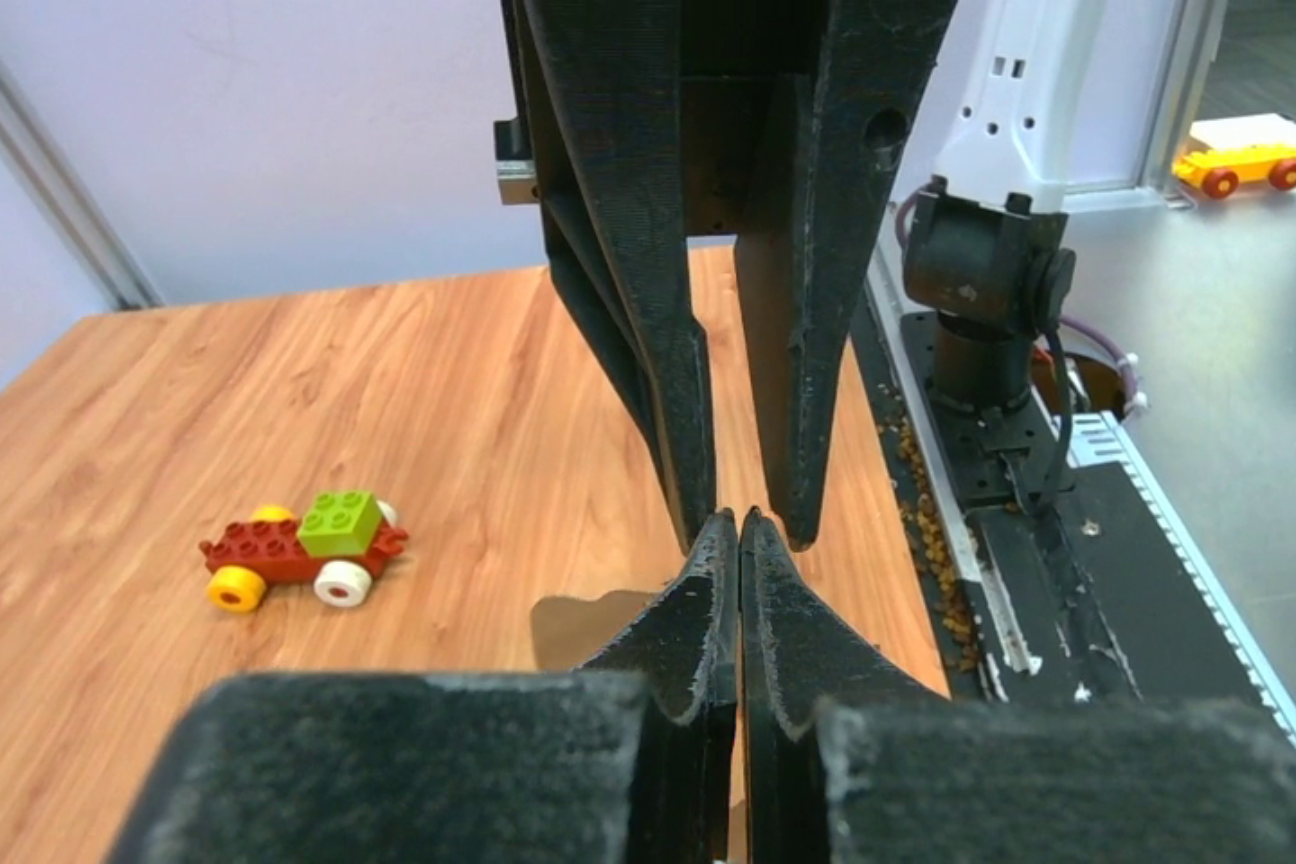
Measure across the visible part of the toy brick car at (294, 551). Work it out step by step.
Actual span: about 10.8 cm
Edges: (206, 556), (402, 546)
Span in pixels = sqrt((402 - 206)^2 + (556 - 546)^2) = 196 px
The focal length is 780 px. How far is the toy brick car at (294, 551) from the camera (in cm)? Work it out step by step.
Depth = focal length * actual span / span in pixels = 780 * 10.8 / 196 = 43.0 cm
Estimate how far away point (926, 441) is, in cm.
50.1
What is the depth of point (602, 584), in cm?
43.8
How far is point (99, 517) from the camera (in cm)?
51.4
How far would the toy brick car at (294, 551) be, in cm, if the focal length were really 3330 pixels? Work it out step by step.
Depth = focal length * actual span / span in pixels = 3330 * 10.8 / 196 = 183.5 cm
